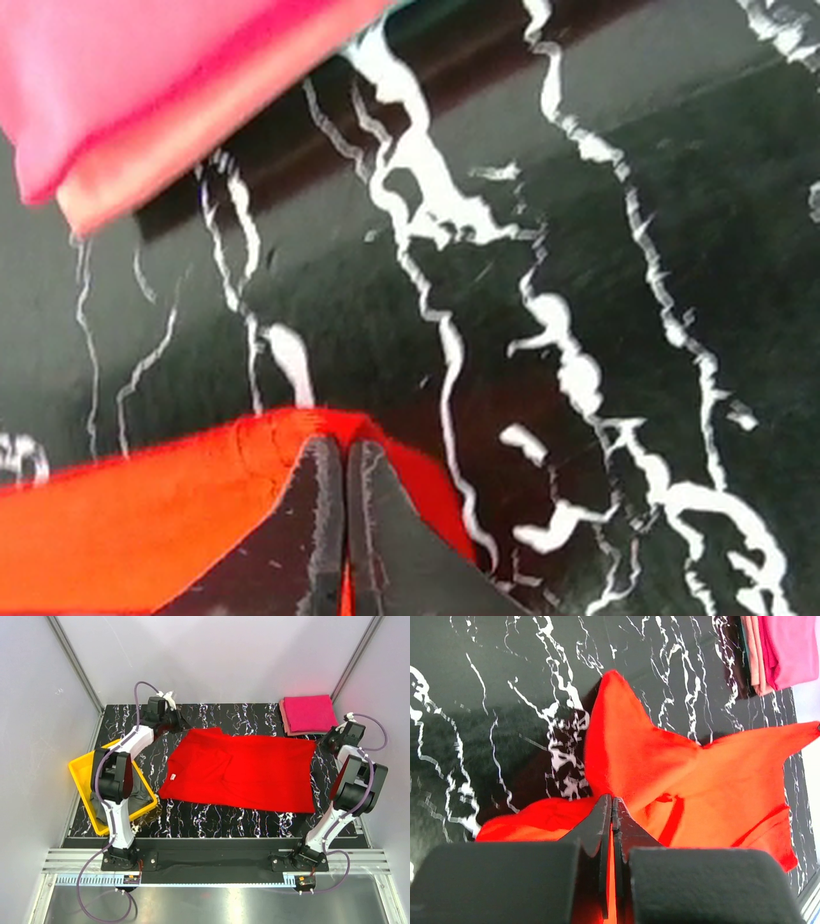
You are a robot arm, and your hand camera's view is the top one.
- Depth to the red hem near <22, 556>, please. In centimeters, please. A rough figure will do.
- 21 cm
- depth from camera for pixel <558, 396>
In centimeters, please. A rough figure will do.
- 21 cm
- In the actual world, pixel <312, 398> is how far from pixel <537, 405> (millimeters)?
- 60 mm
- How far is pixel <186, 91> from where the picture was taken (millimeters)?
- 201 mm
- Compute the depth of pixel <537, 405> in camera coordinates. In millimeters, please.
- 212 mm
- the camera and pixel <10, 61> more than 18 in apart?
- no
